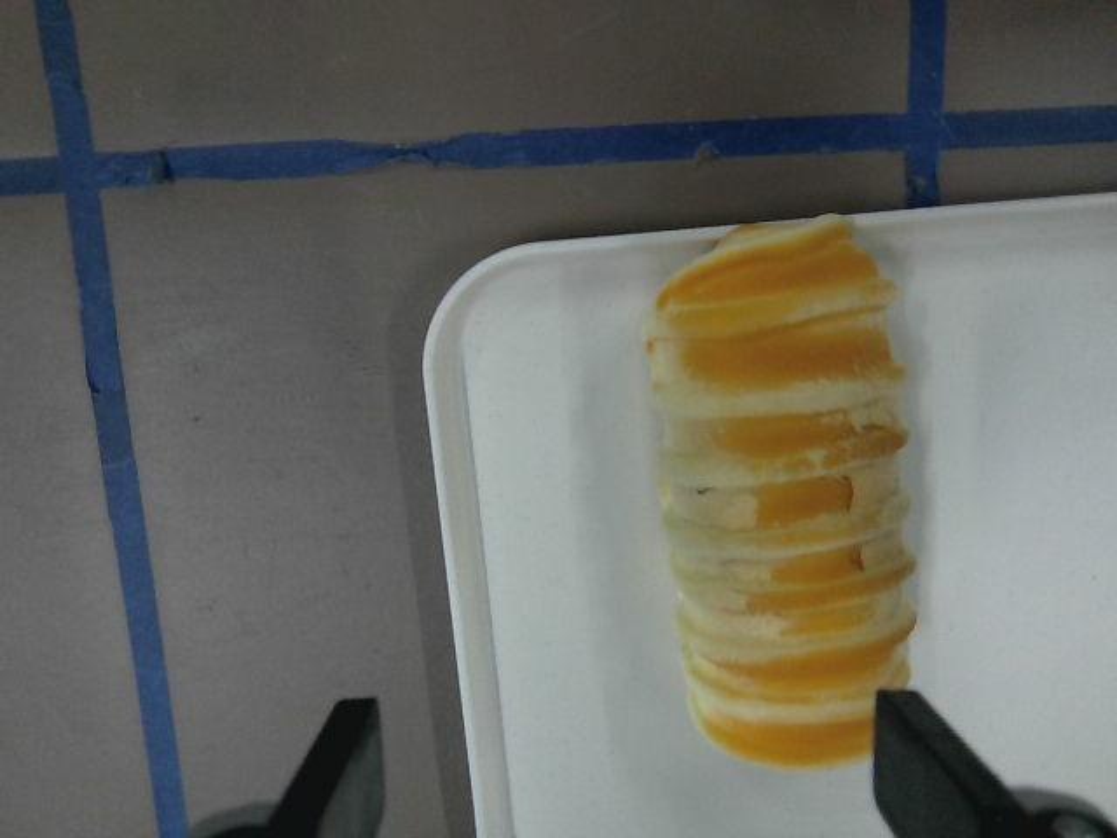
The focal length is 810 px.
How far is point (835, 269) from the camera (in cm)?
20.1
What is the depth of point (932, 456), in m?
0.24
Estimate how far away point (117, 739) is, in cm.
25.8
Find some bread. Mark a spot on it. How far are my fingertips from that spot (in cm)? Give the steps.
Where the fingertips would meet: at (621, 711), depth: about 16.0 cm
Bread: at (777, 376), depth: about 19.8 cm
Forward = object depth - fingertip depth = 19.8 - 16.0 = 3.8 cm
Right of the fingertips: about 4.1 cm
Down from the fingertips: about -6.8 cm
Straight-line distance = sqrt(forward^2 + right^2 + down^2) = sqrt(3.8^2 + 4.1^2 + (-6.8)^2) = 8.8 cm
